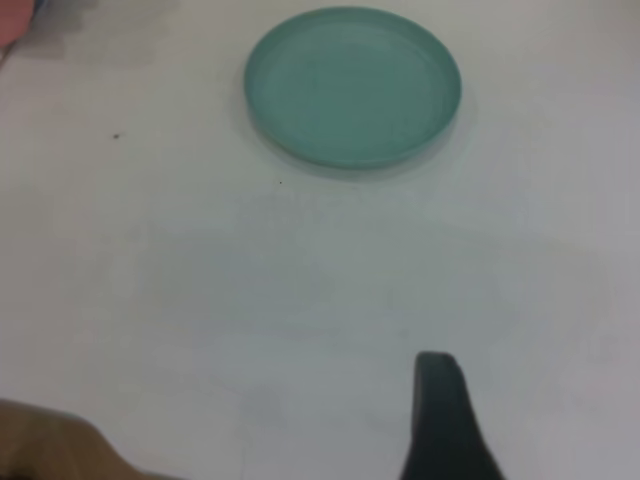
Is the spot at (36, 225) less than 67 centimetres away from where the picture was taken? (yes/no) Yes.
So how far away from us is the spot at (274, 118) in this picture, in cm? 56.3 centimetres.
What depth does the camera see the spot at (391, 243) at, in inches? 19.8 inches.
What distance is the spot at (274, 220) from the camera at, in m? 0.514 metres.
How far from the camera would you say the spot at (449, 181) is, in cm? 53.7 centimetres.
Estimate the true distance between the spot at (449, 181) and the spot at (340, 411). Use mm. 227 millimetres.
